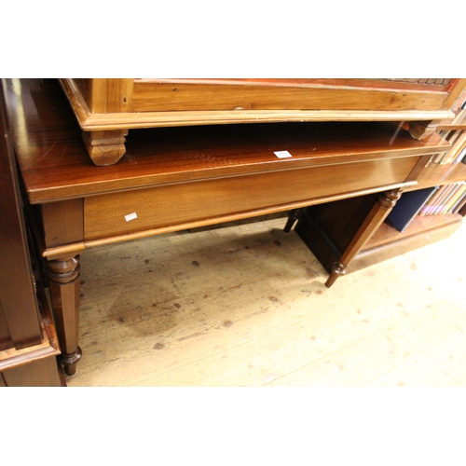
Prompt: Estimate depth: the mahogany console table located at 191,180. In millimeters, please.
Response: That's 1362 millimeters.

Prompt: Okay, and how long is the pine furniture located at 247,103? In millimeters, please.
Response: Best guess, 963 millimeters.

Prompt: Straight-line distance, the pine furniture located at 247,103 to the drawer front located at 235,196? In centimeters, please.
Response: Just about 29 centimeters.

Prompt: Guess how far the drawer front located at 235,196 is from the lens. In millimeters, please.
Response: 1514 millimeters from the camera.

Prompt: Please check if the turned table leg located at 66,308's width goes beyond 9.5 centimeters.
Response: No

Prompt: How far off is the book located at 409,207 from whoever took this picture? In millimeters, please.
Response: Close to 2543 millimeters.

